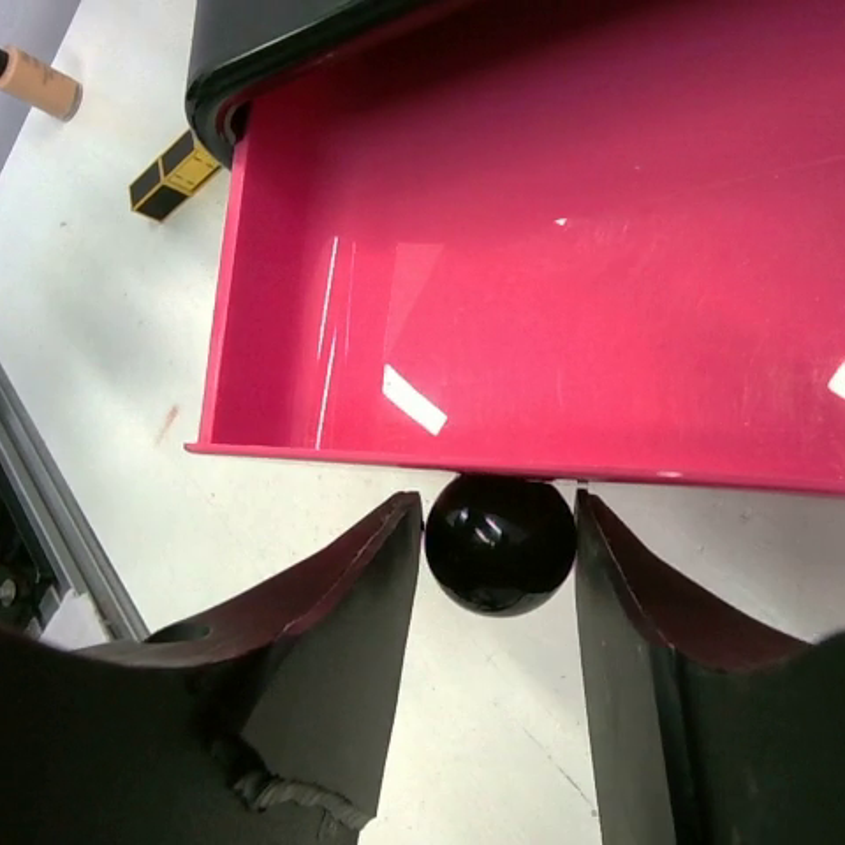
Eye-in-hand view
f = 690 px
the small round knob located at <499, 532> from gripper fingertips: 1.7 centimeters.
